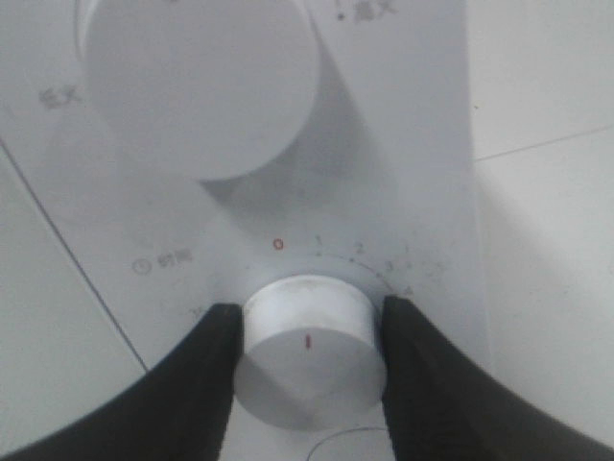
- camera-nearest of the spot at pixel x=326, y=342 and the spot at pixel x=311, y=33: the spot at pixel x=311, y=33
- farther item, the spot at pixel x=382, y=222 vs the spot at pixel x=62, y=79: the spot at pixel x=382, y=222
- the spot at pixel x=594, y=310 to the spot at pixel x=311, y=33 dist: 0.232 meters
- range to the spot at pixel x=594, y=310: 0.241 meters
